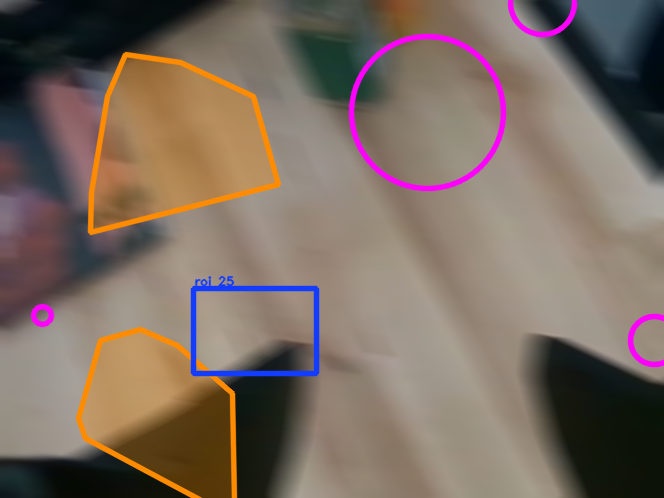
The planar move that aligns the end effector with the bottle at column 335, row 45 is 1.3 inches left and 3.3 inches up.
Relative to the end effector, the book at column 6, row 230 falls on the left.
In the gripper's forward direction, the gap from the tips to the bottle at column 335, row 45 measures 7.8 inches.
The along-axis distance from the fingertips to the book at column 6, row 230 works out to 9.3 inches.
